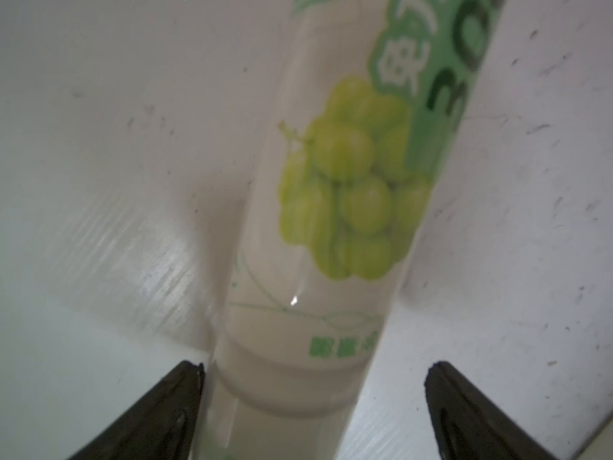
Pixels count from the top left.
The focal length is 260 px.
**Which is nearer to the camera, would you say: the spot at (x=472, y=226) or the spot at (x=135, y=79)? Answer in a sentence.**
Comparing the spot at (x=472, y=226) and the spot at (x=135, y=79), the smaller distance from the camera belongs to the spot at (x=135, y=79).

